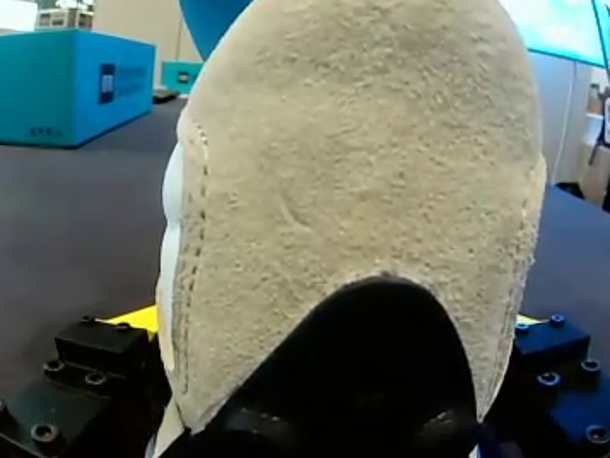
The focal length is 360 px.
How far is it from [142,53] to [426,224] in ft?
2.150

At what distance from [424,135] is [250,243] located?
0.106 feet

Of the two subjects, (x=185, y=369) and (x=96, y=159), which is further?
(x=96, y=159)

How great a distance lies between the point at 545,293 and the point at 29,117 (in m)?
0.532

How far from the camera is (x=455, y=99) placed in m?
0.052

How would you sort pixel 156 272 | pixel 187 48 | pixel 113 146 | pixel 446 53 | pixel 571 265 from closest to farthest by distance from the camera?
pixel 446 53 → pixel 156 272 → pixel 571 265 → pixel 113 146 → pixel 187 48

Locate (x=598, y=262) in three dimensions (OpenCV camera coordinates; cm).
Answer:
(23.0, 3.9, 21.7)

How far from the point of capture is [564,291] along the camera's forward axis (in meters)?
0.183

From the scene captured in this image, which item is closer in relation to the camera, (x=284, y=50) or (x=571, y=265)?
(x=284, y=50)

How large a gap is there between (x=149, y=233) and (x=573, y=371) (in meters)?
0.221

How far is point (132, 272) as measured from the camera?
17.3 cm

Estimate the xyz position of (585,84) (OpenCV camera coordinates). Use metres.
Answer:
(2.155, -1.006, 1.988)

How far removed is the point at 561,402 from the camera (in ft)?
0.172

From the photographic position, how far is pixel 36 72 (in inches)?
12.23

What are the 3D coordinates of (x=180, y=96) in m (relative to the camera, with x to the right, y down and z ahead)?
(-0.382, -0.385, 0.990)

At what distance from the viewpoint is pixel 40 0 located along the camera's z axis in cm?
345.3

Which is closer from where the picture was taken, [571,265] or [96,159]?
[571,265]

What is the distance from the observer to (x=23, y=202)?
0.707ft

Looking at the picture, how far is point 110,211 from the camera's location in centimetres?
23.3

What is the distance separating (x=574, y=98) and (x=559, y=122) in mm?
268

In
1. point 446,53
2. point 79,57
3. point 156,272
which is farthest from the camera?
point 79,57

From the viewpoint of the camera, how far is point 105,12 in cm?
203.1

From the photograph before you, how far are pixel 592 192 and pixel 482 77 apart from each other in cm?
306.1
